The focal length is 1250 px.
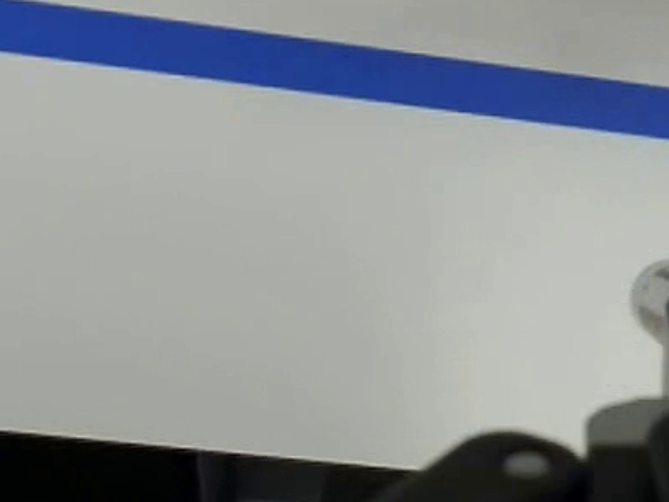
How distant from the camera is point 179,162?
472 millimetres

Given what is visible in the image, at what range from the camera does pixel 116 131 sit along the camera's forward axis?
46.4cm

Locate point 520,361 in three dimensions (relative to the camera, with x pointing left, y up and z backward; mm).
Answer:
(-80, -48, -535)

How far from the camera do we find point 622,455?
129mm

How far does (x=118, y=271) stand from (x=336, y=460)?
15.5 cm

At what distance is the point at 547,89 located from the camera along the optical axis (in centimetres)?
41.8

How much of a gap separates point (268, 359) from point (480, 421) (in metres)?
0.101

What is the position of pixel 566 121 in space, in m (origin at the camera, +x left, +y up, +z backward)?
(-0.080, 0.045, -0.427)

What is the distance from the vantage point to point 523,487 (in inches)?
4.50

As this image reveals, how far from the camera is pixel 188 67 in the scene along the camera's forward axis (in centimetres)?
43.5

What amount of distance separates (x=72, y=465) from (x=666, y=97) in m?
0.510

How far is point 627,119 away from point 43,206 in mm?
225

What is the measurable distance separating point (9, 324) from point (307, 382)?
5.01 inches

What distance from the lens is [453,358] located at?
0.540 m

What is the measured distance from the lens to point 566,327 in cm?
51.3

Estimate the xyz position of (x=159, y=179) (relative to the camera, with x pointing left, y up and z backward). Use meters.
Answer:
(0.063, 0.027, -0.480)

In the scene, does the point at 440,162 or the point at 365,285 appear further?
the point at 365,285

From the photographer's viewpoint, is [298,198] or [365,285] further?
[365,285]

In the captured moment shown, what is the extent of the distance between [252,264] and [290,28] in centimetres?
12.4

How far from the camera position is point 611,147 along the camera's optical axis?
0.434 meters
